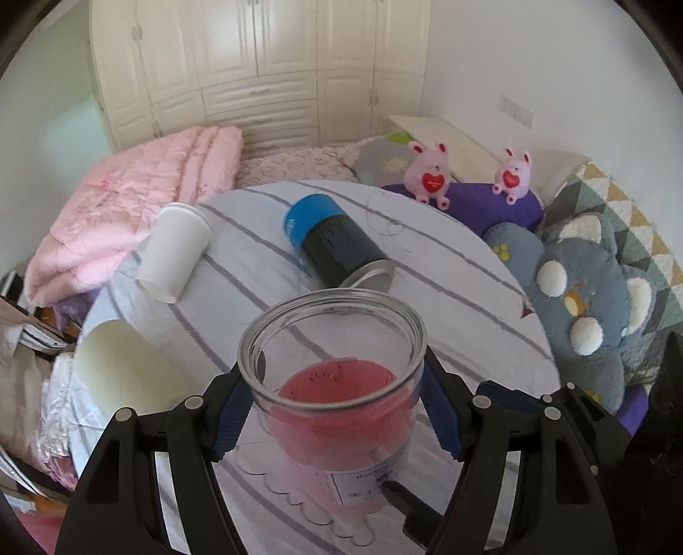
The pale cream cup at <123, 372> has a depth from the camera of 0.131 metres.
The distance from the spot at <303, 269> to the white paper cup at <174, 252> is 0.137 metres.
Comparing the pink quilt at <127, 214> and the spot at <303, 269>, the more distant object is the pink quilt at <127, 214>.
The white paper cup at <174, 252> is at a depth of 0.229 metres.
The distance from the camera to the round striped table at <448, 308> is 0.243 metres.
